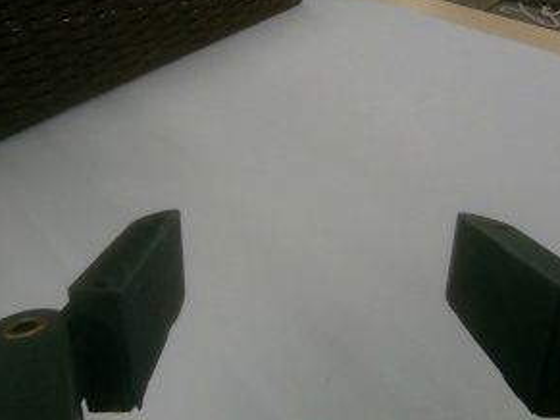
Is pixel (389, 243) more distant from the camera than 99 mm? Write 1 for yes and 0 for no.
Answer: 1
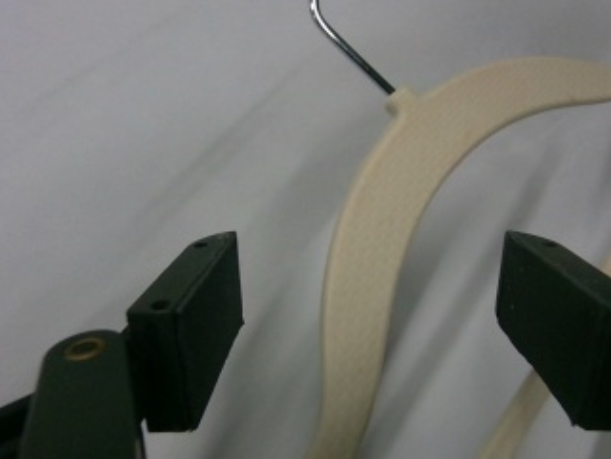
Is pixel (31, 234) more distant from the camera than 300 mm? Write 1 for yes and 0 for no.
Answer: 0
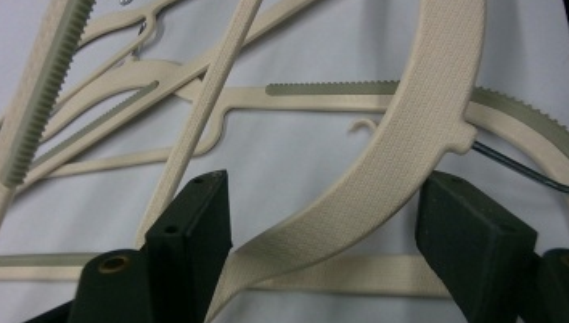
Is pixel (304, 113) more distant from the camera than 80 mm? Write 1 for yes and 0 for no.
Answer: 1
